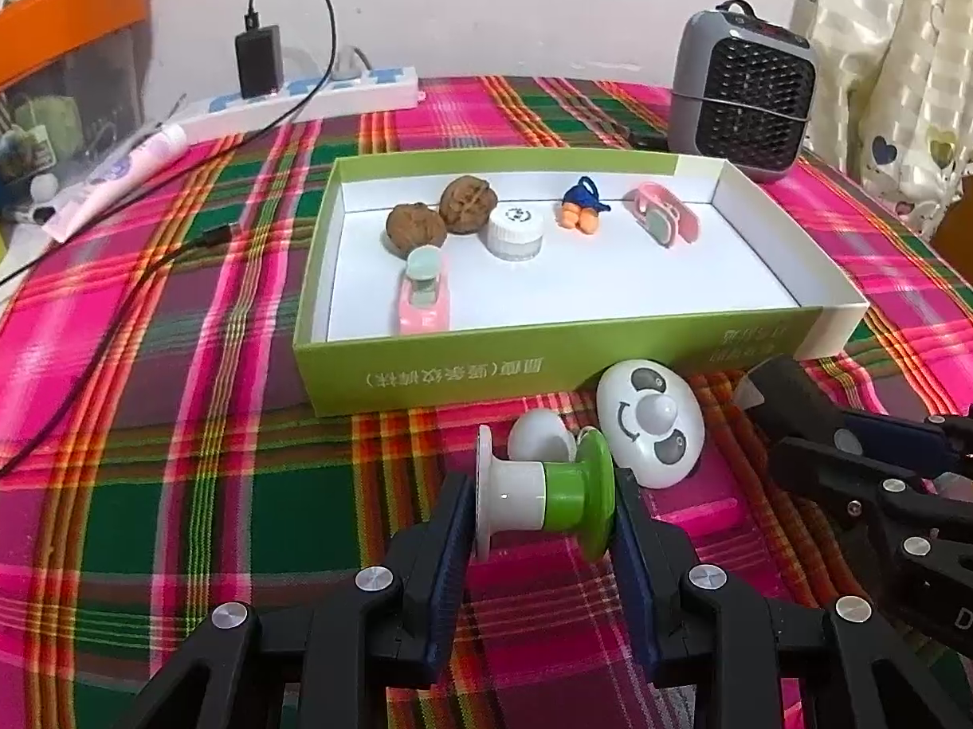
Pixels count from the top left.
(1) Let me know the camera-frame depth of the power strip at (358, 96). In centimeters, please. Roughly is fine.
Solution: 37
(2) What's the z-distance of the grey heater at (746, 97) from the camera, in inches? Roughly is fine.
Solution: 12
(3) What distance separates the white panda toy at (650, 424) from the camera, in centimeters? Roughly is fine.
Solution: 15
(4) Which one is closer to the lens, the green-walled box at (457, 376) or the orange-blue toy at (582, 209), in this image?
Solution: green-walled box
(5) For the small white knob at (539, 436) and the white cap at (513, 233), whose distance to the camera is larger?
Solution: white cap
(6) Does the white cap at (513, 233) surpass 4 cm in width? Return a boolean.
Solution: false
